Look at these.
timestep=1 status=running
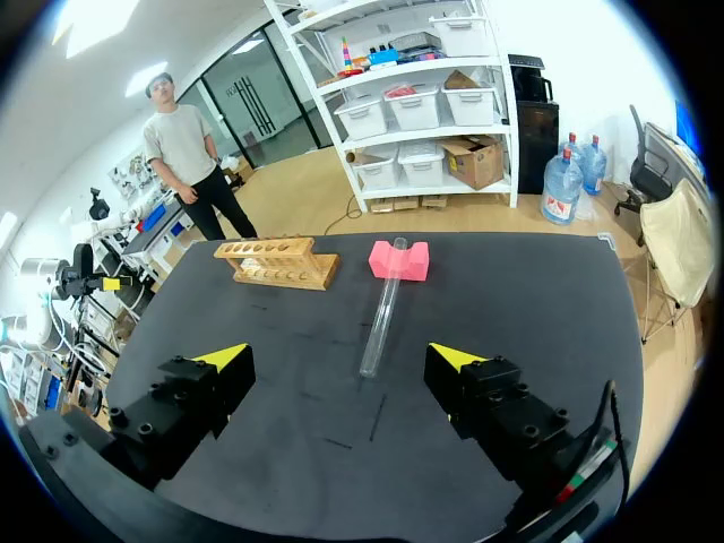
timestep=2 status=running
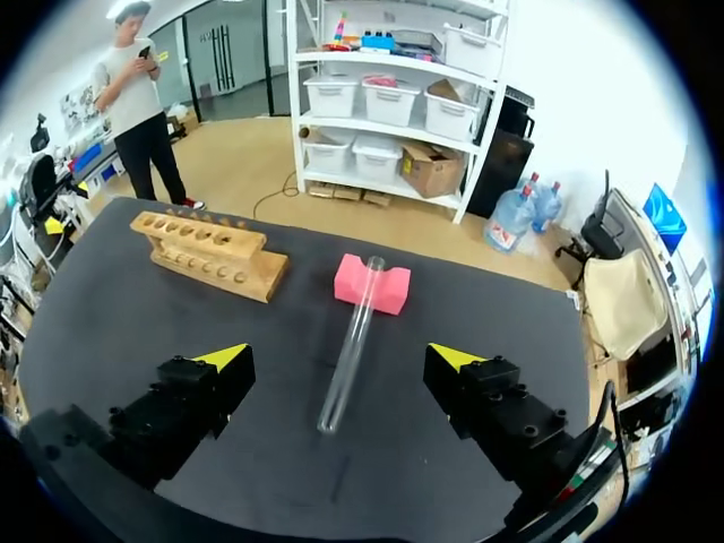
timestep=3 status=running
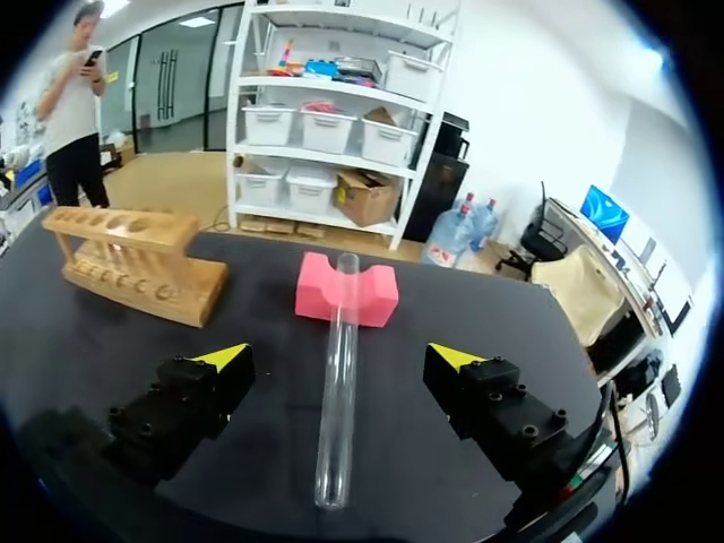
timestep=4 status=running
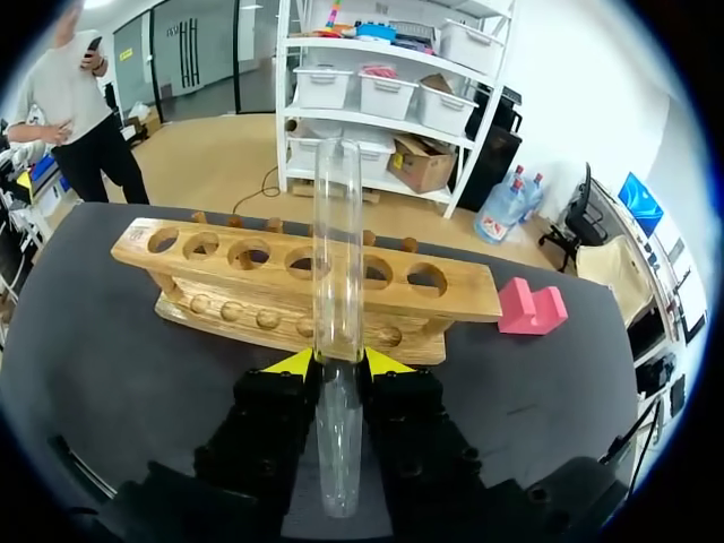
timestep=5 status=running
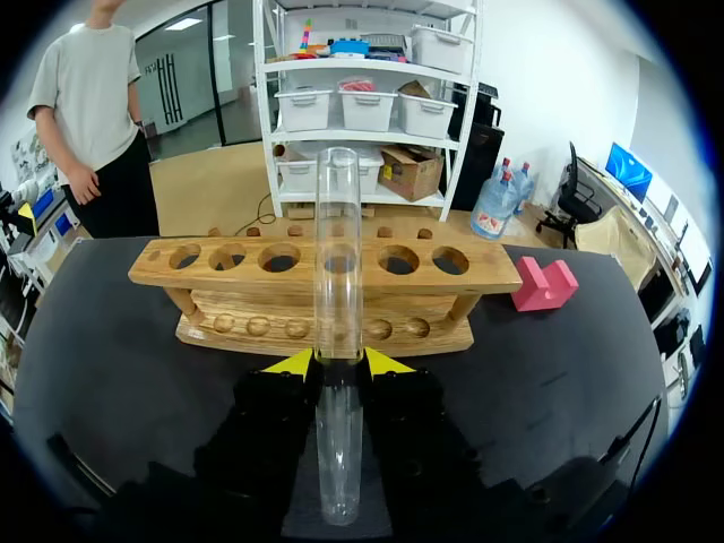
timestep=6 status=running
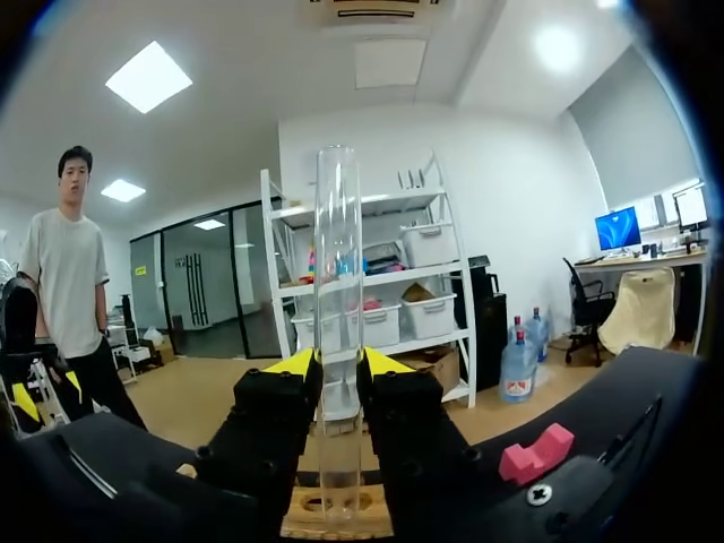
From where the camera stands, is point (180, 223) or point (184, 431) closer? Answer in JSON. {"estimate": "point (184, 431)"}
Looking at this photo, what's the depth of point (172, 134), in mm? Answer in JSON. {"estimate_mm": 1755}
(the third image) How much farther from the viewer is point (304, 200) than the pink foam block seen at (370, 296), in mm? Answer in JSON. {"estimate_mm": 1226}
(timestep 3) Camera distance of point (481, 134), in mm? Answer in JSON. {"estimate_mm": 1468}
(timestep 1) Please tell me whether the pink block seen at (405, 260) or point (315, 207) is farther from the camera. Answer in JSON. {"estimate": "point (315, 207)"}
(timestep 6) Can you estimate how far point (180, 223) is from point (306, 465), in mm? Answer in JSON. {"estimate_mm": 4043}
